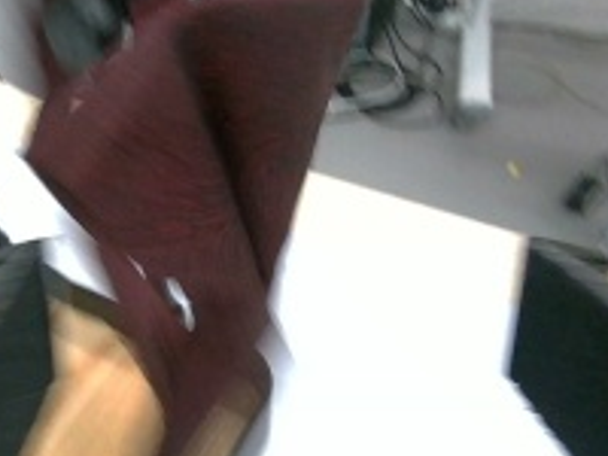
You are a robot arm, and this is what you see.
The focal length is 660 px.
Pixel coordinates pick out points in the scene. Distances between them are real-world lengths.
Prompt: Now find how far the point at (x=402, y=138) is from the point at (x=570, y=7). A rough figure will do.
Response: Roughly 3 ft.

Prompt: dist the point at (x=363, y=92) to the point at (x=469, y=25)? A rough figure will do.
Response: Roughly 1 ft.

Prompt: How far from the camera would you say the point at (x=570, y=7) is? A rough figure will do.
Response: Roughly 6 ft.

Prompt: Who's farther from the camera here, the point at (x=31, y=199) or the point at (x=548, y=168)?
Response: The point at (x=548, y=168).

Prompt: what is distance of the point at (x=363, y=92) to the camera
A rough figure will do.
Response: Roughly 5 ft.

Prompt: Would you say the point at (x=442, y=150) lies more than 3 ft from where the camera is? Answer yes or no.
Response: Yes.

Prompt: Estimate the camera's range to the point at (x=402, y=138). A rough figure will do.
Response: Roughly 5 ft.

